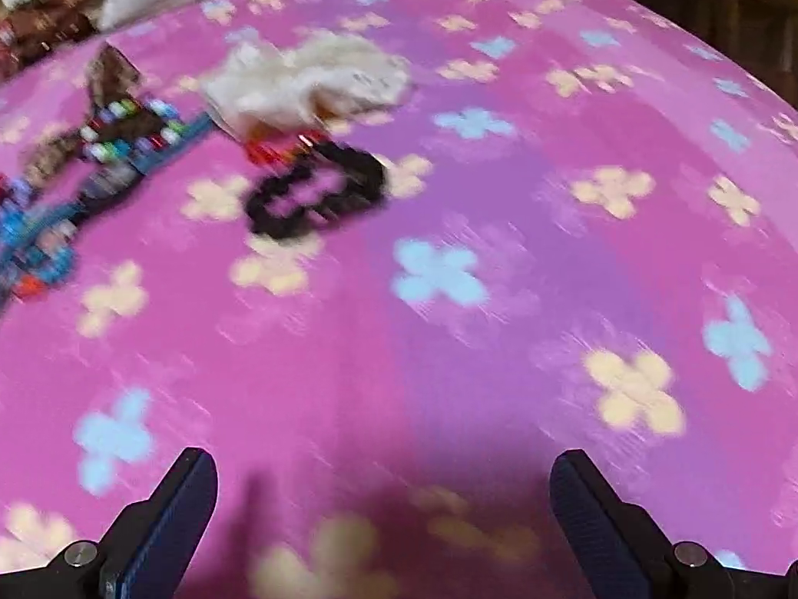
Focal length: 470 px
- How far should the jaws open to grab the black scrunchie? A rough figure will do. Don't use digits.
- seven centimetres
